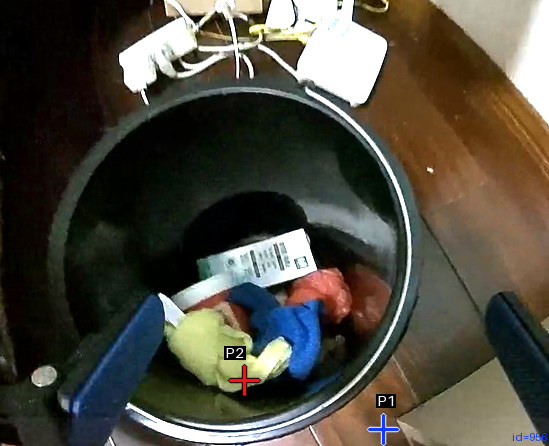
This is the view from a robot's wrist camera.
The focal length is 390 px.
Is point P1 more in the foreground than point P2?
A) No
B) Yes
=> A) No
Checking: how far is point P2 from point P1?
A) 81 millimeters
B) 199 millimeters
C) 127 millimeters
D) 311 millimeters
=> B) 199 millimeters
